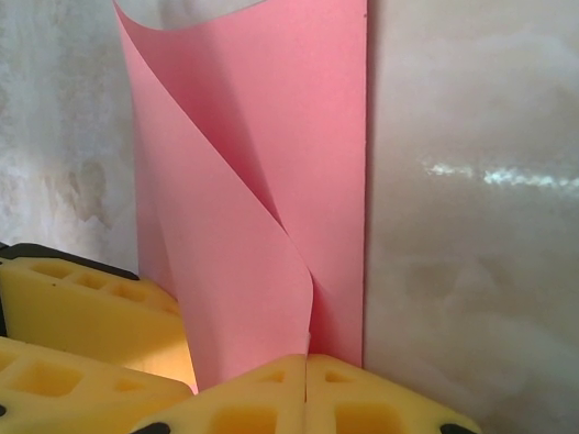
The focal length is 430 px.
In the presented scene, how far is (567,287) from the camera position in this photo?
59 millimetres

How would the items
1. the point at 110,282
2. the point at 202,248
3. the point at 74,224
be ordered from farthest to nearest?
the point at 74,224
the point at 110,282
the point at 202,248

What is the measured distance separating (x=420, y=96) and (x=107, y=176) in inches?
5.09

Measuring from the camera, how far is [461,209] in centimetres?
6.9

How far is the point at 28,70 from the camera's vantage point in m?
0.219

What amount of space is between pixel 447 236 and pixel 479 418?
1.20 inches

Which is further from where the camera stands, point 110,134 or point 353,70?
point 110,134

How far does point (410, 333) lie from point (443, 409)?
0.048 ft

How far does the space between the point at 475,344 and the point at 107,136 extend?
14.3 centimetres

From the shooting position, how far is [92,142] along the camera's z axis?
170mm

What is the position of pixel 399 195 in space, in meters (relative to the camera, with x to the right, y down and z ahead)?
(0.020, -0.004, 0.077)

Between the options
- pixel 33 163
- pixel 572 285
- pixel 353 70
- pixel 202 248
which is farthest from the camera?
pixel 33 163

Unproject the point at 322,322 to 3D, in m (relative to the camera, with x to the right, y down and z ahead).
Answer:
(0.007, 0.022, 0.090)

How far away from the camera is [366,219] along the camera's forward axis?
0.082 meters

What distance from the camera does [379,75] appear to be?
0.077m

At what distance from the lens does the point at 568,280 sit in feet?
0.193

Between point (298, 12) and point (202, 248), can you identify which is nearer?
point (298, 12)

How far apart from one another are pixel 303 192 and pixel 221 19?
0.049 m

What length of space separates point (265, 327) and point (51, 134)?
0.162 meters

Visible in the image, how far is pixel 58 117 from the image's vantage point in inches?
7.66

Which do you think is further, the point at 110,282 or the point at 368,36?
the point at 110,282

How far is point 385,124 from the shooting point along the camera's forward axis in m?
0.077

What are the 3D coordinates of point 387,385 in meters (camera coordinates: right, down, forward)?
(0.017, 0.029, 0.075)
